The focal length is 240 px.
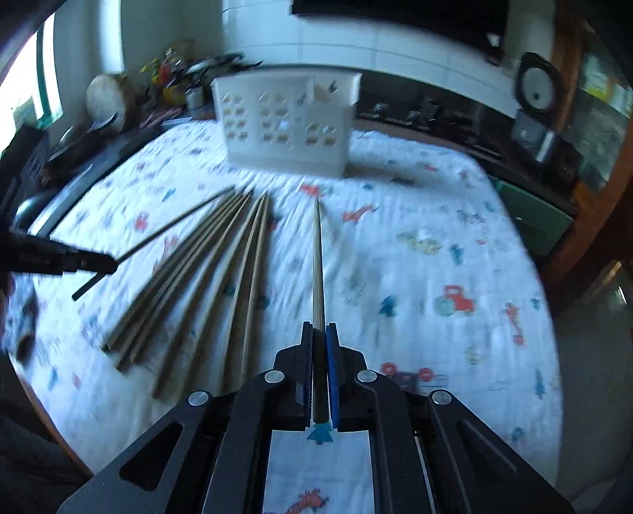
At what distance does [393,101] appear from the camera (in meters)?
0.80

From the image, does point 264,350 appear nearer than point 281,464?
No

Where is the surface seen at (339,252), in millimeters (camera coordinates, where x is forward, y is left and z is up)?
(229, -23, 16)

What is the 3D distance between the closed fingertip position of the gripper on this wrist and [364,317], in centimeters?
6.9

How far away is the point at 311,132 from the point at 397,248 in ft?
0.58

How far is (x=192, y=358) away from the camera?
0.16m

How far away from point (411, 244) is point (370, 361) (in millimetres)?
135

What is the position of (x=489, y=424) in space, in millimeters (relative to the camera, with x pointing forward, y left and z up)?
(125, -137, -122)

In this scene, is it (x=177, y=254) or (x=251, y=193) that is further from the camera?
(x=251, y=193)

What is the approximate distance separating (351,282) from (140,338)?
0.19m

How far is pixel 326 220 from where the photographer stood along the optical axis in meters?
0.26

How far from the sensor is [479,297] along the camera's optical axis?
7.92 inches

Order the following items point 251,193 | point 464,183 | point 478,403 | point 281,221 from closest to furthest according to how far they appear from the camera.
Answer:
point 478,403 < point 281,221 < point 251,193 < point 464,183

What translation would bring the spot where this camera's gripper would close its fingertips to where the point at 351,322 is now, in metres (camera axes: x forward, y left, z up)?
(0.055, -0.027, -0.005)

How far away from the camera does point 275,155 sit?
0.31 meters

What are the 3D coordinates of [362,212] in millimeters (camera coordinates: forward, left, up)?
(268, -53, 64)

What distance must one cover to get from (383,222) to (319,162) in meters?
0.12

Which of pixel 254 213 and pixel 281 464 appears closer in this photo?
pixel 281 464

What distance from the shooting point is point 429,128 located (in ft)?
1.99

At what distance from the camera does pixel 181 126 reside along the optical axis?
509 mm

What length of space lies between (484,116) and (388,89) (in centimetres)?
47.2

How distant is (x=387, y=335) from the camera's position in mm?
178

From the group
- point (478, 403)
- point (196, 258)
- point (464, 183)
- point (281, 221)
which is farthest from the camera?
point (464, 183)

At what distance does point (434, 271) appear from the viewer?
219mm

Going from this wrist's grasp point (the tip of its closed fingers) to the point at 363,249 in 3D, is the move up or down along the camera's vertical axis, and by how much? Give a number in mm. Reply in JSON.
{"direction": "up", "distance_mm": 55}

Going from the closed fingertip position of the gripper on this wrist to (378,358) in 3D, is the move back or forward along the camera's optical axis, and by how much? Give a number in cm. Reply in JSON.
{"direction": "forward", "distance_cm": 3.7}

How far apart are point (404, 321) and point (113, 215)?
15.99 inches
